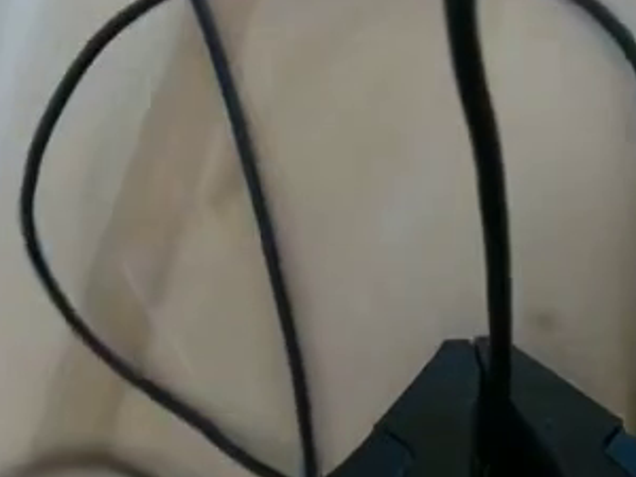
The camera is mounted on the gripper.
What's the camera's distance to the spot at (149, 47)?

That's 125mm.

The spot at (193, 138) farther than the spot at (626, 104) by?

22mm, approximately.

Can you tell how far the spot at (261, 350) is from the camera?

The spot at (261, 350) sits about 117mm away.

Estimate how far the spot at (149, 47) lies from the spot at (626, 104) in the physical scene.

That's roughly 81mm.

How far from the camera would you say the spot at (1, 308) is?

Maybe 133mm.

